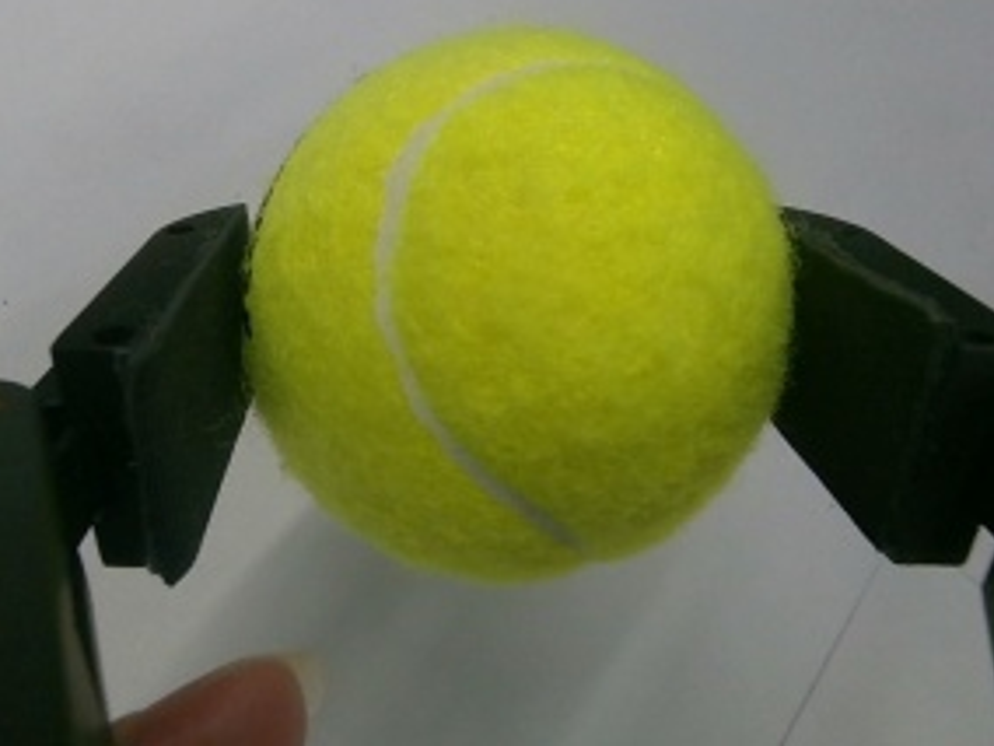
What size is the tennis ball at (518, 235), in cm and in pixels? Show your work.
Actual size ≈ 6.7 cm
Edge pixels: (518, 29), (518, 579)
Apparent size = 579 - 29 = 550 px
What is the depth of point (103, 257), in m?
0.184
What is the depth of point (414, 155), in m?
0.083
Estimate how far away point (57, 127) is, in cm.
19.9
